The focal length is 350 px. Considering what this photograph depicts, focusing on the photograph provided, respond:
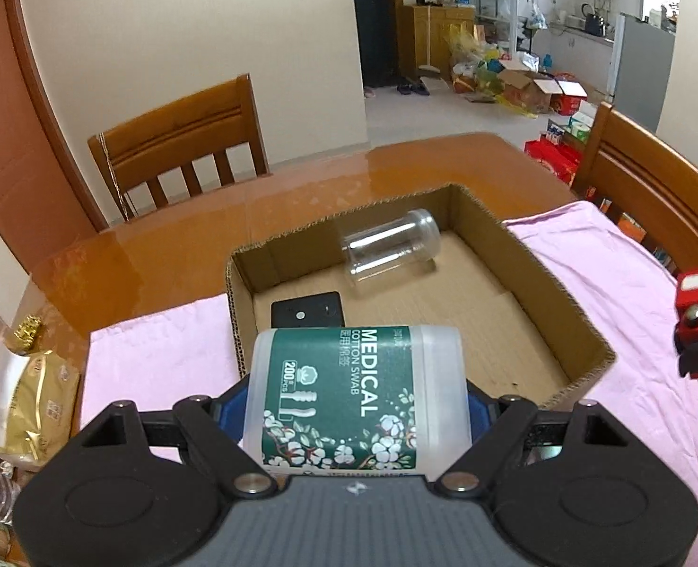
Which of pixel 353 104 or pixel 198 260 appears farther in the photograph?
pixel 353 104

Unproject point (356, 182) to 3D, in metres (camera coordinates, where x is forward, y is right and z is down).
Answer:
(0.513, 0.011, -0.151)

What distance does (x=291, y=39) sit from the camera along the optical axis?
5.031 ft

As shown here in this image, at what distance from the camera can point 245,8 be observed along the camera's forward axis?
1.332 metres

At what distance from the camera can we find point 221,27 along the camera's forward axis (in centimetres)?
136.6

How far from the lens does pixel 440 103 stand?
9.061 ft

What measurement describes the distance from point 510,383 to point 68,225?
83.27 inches

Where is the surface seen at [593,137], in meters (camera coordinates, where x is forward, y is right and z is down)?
(0.467, 0.422, -0.259)

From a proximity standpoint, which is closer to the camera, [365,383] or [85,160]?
[365,383]

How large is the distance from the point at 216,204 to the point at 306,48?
1.571 meters

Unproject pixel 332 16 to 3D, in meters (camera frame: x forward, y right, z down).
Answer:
(1.490, -0.098, -1.434)

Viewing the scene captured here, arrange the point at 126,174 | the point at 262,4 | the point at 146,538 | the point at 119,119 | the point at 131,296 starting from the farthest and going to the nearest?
the point at 119,119
the point at 262,4
the point at 126,174
the point at 131,296
the point at 146,538

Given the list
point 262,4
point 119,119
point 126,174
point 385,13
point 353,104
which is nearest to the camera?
point 126,174

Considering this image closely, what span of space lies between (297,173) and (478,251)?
326mm

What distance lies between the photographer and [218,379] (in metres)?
0.308

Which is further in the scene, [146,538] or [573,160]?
[573,160]

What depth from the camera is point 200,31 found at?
1344 millimetres

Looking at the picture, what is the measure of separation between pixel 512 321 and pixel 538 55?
4.222 metres

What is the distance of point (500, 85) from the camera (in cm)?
269.2

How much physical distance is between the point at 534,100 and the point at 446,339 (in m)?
3.242

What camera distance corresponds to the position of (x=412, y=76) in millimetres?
3247

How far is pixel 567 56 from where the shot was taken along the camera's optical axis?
3.054 meters

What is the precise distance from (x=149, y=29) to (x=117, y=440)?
6.608 ft
